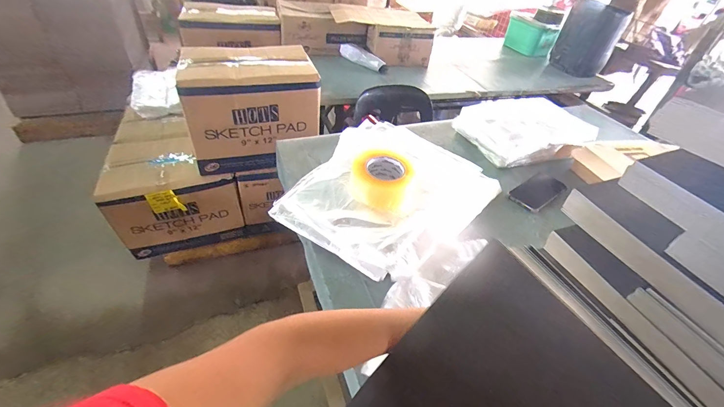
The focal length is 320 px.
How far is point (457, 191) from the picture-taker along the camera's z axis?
2.433 feet

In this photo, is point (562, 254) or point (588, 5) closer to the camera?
point (562, 254)

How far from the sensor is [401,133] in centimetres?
86.0

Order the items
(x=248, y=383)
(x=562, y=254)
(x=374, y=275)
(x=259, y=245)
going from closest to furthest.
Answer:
(x=248, y=383)
(x=562, y=254)
(x=374, y=275)
(x=259, y=245)

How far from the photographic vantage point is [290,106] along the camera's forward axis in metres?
1.242

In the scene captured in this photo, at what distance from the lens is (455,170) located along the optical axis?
0.781 m

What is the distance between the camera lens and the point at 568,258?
0.441m

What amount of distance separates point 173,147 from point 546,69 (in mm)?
2360

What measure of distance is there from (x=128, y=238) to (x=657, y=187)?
1.799m

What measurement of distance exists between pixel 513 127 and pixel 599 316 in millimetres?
663

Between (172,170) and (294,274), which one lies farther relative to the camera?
(294,274)

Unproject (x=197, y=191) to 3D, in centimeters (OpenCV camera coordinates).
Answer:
(-71.0, -5.3, 139.4)

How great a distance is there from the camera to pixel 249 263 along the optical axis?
1724mm

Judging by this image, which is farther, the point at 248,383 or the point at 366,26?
the point at 366,26

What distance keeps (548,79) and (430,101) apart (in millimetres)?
993

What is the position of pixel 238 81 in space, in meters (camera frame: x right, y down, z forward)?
(-0.449, -0.443, 1.173)

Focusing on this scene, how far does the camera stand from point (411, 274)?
0.566 meters

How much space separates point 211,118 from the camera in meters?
1.195

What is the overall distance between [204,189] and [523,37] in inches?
93.23

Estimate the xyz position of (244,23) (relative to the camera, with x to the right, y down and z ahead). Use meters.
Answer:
(-0.692, -1.063, 1.903)

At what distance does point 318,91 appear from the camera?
123.7 centimetres

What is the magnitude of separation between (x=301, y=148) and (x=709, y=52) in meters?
2.222

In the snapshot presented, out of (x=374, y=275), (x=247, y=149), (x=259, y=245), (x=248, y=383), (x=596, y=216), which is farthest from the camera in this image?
(x=259, y=245)
